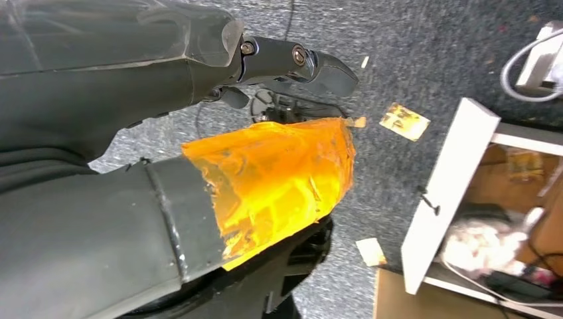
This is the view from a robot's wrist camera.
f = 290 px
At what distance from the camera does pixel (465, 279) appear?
0.640 metres
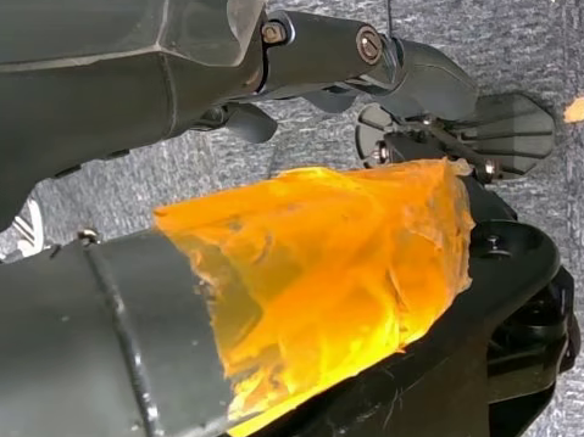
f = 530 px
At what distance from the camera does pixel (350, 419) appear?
0.172 metres
